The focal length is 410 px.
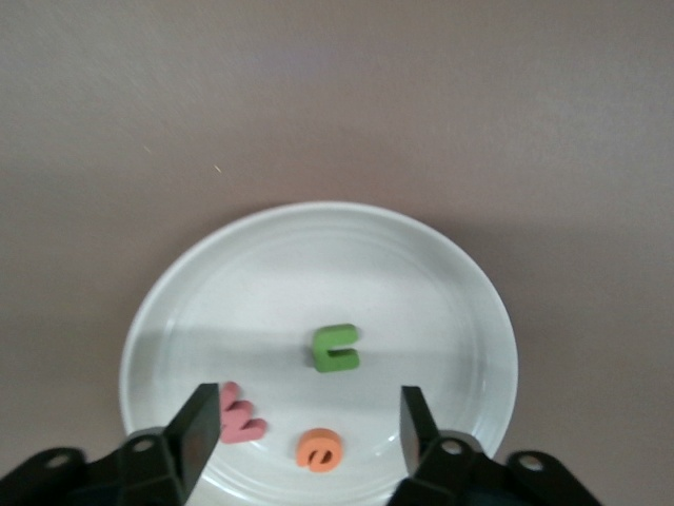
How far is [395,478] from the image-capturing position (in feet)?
0.790

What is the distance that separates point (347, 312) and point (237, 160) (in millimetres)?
95

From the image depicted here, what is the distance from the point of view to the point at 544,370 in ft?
0.793

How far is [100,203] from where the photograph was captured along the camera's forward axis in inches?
7.72

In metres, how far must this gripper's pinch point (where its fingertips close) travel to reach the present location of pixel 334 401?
0.068

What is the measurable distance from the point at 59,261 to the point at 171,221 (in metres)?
0.059

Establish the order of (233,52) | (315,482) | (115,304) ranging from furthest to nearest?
1. (315,482)
2. (115,304)
3. (233,52)

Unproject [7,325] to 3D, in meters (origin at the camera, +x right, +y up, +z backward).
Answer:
(-0.169, -0.036, -0.206)

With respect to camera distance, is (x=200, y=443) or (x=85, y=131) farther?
(x=85, y=131)

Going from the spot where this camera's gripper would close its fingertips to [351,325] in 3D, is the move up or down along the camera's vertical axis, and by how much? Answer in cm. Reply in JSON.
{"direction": "up", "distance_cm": 2.2}

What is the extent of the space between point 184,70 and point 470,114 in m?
0.138

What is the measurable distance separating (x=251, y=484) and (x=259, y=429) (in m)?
0.038

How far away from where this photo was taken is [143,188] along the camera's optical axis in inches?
7.73

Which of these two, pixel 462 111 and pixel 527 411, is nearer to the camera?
pixel 462 111

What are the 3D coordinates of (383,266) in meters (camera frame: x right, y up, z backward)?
(0.022, -0.006, -0.206)

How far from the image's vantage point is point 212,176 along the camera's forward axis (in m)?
0.198

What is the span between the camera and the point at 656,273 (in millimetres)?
234

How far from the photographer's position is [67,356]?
213mm

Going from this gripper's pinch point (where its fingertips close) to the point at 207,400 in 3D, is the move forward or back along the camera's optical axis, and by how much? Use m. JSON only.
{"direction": "back", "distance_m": 0.023}

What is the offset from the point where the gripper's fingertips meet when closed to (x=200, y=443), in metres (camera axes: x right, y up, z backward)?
(-0.035, -0.002, 0.030)

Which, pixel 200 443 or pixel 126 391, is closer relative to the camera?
pixel 200 443

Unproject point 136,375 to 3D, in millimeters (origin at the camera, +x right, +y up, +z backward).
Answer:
(-97, -58, -194)

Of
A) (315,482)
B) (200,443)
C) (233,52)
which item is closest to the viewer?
(200,443)

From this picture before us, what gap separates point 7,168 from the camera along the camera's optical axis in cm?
18.9

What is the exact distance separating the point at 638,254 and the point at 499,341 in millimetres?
101

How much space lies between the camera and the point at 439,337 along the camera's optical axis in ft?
0.723

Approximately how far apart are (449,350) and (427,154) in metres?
0.105
